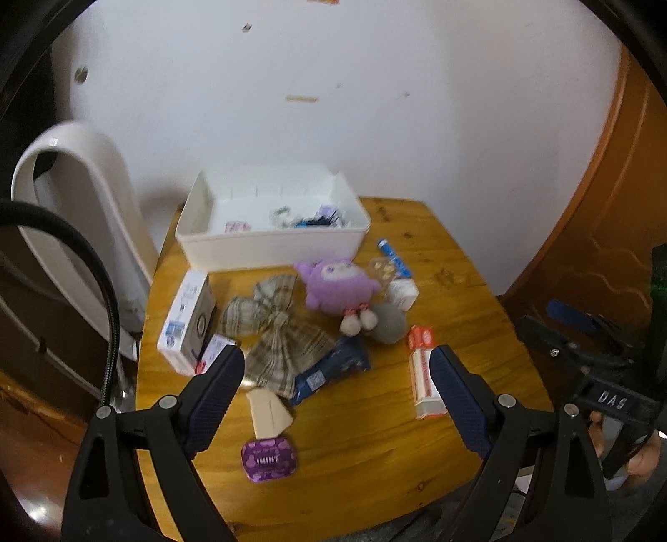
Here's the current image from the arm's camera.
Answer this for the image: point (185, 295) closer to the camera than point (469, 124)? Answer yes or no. Yes
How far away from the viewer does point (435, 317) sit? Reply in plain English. Around 39.0 cm.
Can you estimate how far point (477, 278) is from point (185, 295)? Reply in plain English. Close to 50.3 cm.
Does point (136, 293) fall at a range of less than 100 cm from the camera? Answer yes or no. Yes
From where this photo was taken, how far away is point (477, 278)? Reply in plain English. Roughly 45.0 cm from the viewpoint.
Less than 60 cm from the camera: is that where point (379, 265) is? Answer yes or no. Yes
